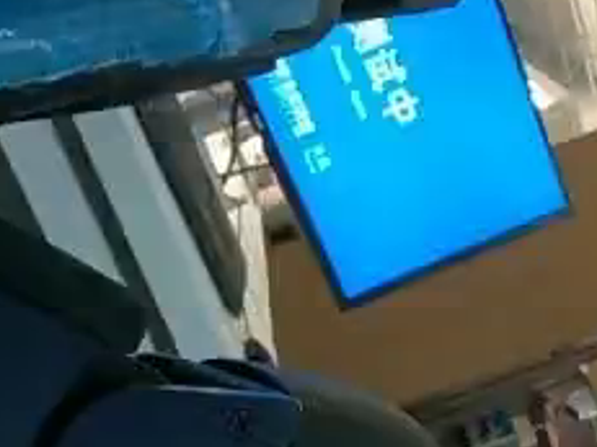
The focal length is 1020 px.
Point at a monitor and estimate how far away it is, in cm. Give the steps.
Location: (407, 140)
Opposite edges: (287, 190), (527, 87)
Size in pixels = sqrt((527 - 287)^2 + (190 - 87)^2) = 261 px
Actual size ≈ 33.4 cm
Depth = focal length * actual size / size in pixels = 1020 * 33.4 / 261 = 130.5 cm
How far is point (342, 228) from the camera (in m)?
1.304
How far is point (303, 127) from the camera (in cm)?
124.6
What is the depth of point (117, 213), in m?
1.043
